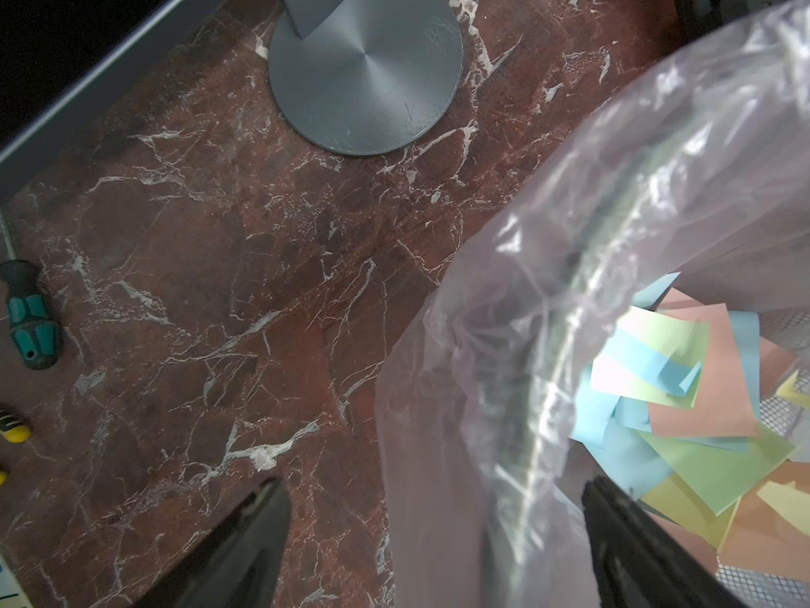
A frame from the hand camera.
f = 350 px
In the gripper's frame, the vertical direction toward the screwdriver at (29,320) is down.
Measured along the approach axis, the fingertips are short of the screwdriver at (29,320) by 21cm.
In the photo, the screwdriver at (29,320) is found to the left of the gripper.
